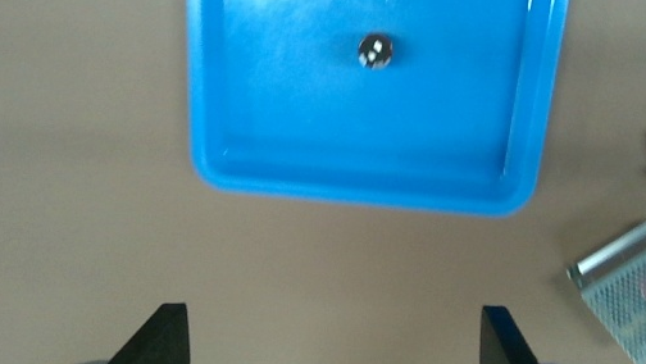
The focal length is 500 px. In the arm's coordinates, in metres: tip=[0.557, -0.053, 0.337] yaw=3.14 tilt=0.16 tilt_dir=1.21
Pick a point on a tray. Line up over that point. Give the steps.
Tray: at (209, 90)
Spot straight below the gripper: (374, 126)
Error right in the picture ≈ -0.155 m
Error up in the picture ≈ 0.041 m
Picture right, in the arm's axes = (cos(yaw), sin(yaw)) = (cos(3.14), sin(3.14)) = (-1.000, 0.002)
Picture up, in the arm's axes = (-sin(yaw), cos(yaw)) = (-0.002, -1.000)
Move = error right * picture right + error up * picture up = -0.155 * (-1.000, 0.002) + 0.041 * (-0.002, -1.000) = (0.155, -0.041) m
New position = tip + move = (0.557, -0.053) + (0.155, -0.041) = (0.712, -0.094) m
Length of the move = sqrt(0.155^2 + (-0.041)^2) = 0.160 m
Lined up before the move (within 0.02 m)? 0.160 >= 0.02, so no
